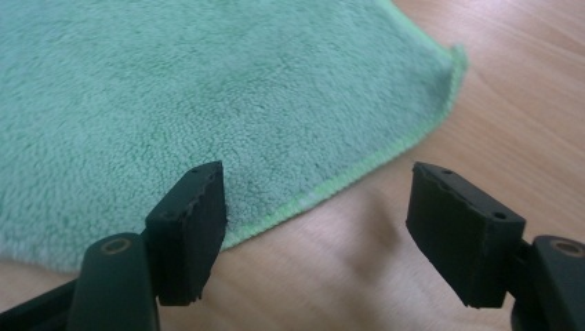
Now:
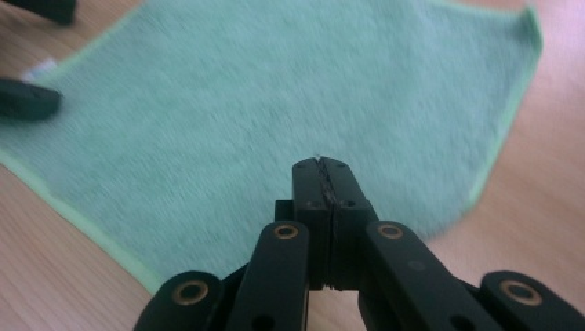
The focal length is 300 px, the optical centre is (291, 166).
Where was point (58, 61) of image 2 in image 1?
out of view
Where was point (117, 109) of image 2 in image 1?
out of view
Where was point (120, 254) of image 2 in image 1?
out of view
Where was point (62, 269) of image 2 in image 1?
out of view
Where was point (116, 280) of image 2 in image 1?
out of view
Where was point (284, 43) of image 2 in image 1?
out of view
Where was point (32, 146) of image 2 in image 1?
out of view
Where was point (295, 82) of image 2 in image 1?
out of view
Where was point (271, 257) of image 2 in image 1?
on the gripper
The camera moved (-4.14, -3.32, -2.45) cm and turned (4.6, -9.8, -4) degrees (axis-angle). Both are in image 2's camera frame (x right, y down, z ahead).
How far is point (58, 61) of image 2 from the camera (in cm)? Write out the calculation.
Match in image 1: out of view, so can't triangulate
Depth by eye ≈ 19.4 cm
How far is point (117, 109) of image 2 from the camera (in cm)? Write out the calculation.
Match in image 1: out of view, so can't triangulate
Depth by eye ≈ 17.7 cm
